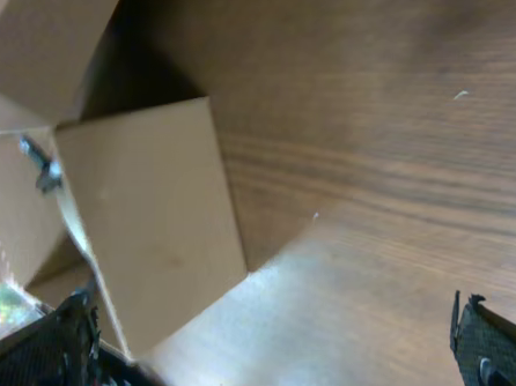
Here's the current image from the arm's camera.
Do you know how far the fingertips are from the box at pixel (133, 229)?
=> 135 mm
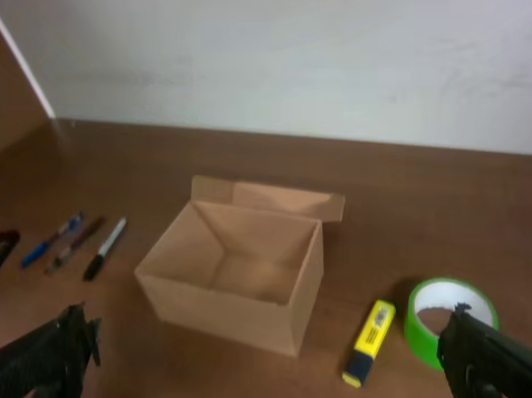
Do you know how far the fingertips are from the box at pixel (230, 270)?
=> 449 mm
